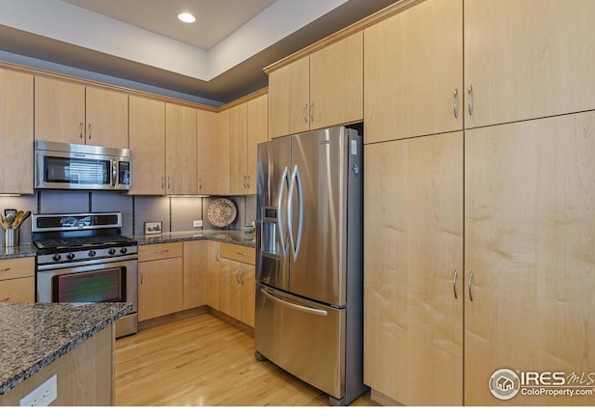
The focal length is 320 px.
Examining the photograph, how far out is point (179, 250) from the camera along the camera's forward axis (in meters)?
3.48

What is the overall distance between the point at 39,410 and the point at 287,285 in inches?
63.6

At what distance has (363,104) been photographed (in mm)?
2061

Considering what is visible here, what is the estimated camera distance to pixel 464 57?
1.62m

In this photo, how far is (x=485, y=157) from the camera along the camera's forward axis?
1558mm

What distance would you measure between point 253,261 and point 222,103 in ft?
8.52

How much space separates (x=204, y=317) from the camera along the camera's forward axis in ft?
12.1

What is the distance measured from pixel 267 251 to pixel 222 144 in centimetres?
198

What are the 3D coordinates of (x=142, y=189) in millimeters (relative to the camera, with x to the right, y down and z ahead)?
(-1681, -208, 3473)

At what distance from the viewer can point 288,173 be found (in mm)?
2303

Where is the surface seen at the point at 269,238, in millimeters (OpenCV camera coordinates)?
(-212, 231, 2458)

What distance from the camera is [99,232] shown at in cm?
346

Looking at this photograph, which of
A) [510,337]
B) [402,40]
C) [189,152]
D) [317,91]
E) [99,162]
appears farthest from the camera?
[189,152]

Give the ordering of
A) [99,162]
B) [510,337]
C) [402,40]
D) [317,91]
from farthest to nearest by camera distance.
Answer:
[99,162] > [317,91] > [402,40] > [510,337]

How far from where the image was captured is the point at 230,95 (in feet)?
13.8

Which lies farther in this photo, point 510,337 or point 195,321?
point 195,321

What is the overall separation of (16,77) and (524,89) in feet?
12.2

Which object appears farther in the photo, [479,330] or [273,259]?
[273,259]

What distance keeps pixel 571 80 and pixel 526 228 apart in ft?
2.08

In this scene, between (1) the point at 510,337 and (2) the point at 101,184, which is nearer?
(1) the point at 510,337

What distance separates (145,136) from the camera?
3.49m

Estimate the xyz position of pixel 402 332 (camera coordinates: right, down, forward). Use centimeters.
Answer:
(62, 73, 189)

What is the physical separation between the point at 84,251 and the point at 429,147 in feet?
9.64
